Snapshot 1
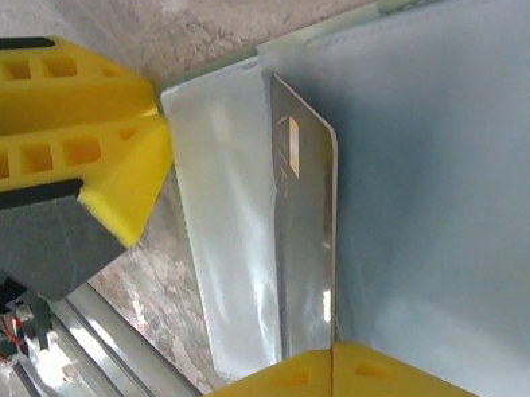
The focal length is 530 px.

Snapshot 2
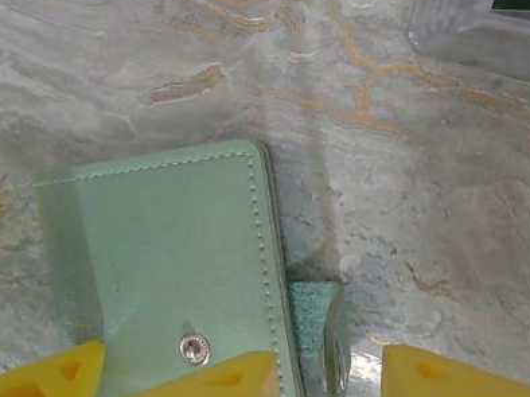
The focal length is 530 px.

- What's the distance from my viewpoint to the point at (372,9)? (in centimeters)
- Roughly 13.6 centimetres
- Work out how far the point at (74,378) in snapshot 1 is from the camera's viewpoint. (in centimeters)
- Roughly 37.3 centimetres
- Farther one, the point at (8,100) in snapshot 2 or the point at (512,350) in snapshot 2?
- The point at (8,100) in snapshot 2
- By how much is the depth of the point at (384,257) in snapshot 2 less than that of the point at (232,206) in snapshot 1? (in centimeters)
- 2.1 centimetres
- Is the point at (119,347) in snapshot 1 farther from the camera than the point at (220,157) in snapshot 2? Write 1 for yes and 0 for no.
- 1
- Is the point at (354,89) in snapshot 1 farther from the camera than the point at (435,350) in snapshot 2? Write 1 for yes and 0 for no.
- 0
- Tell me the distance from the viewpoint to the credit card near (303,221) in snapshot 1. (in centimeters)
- Roughly 13.0 centimetres
